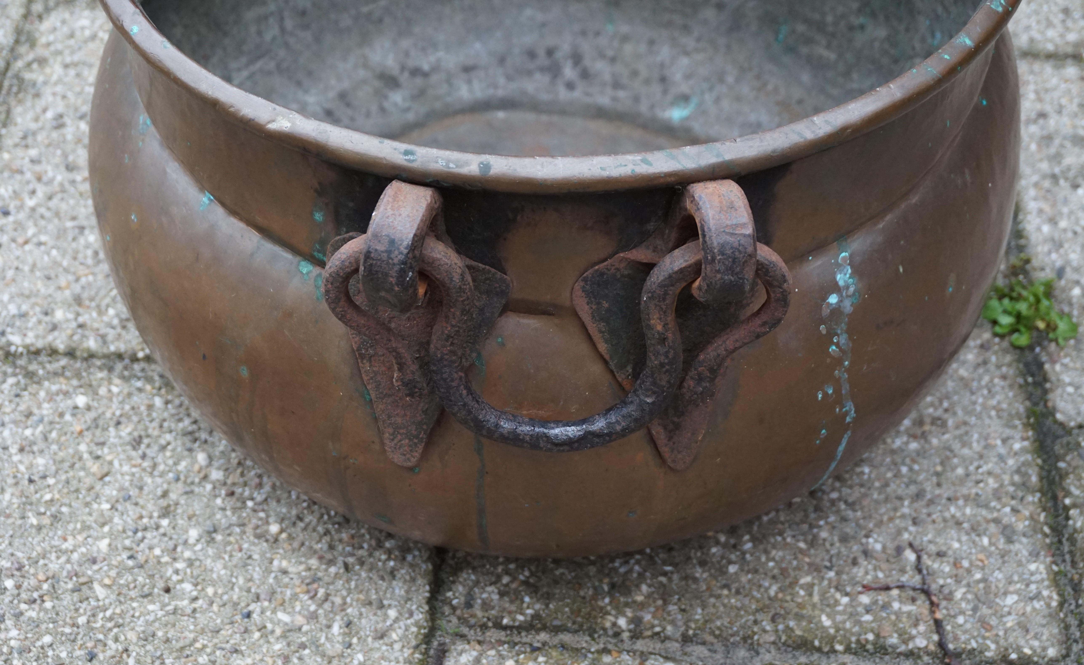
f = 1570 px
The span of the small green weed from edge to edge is 5.0 cm.
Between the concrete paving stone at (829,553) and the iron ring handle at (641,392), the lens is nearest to the iron ring handle.
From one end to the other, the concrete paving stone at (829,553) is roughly 27.9 cm.
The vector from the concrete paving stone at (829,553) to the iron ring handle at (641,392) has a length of 21.1 cm.
